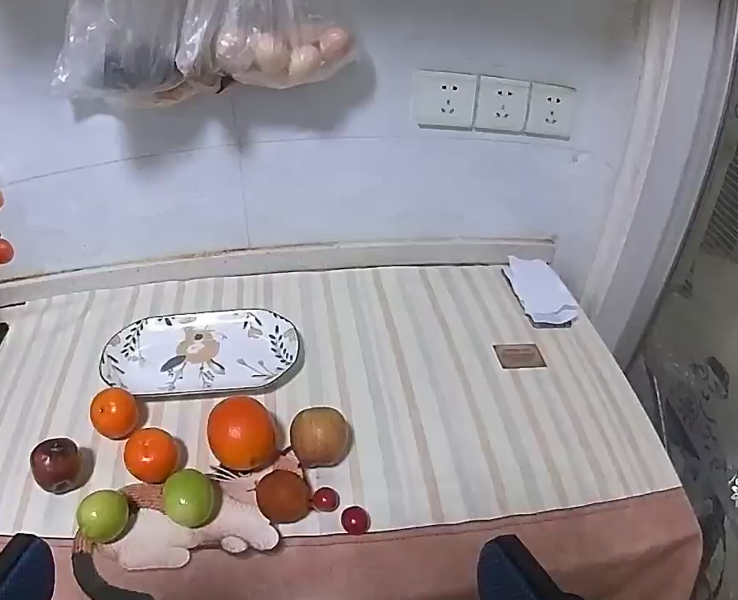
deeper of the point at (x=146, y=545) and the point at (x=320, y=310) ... the point at (x=320, y=310)
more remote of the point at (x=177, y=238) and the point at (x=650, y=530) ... the point at (x=177, y=238)
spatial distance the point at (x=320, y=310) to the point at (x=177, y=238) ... 264 millimetres
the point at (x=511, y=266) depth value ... 872 millimetres
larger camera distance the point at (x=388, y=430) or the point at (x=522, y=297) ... the point at (x=522, y=297)
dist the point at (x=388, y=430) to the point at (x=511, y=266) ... 410 millimetres
